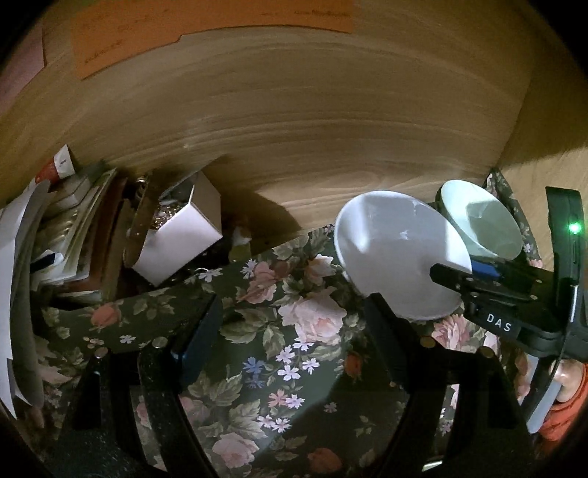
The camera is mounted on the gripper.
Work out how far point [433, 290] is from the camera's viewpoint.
18.3 cm
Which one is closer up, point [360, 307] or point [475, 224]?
point [360, 307]
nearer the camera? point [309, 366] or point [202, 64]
point [202, 64]
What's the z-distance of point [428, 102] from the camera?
16.6 cm
